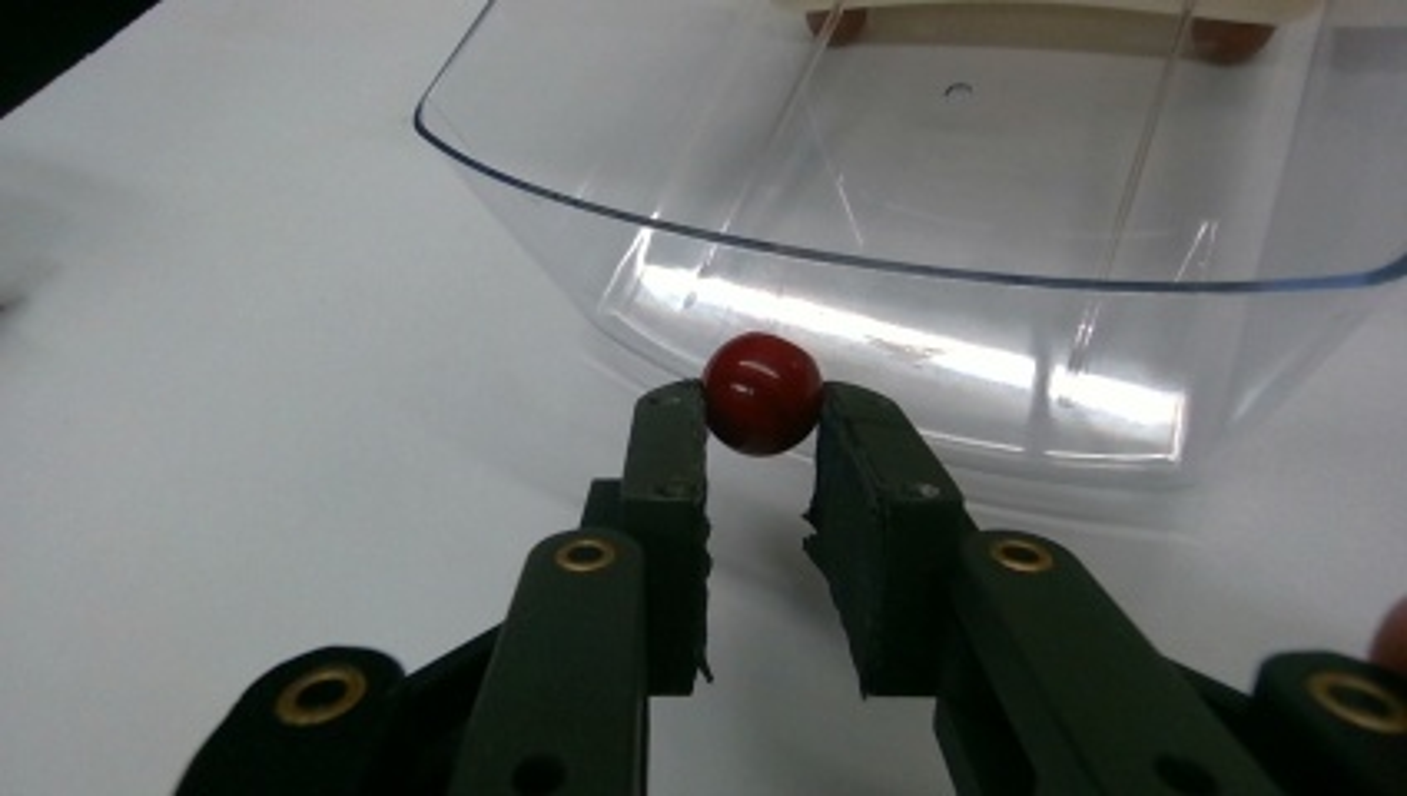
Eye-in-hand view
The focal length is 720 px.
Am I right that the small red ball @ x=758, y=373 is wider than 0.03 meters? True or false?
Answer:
false
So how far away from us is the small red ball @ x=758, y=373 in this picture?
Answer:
Close to 0.094 meters.
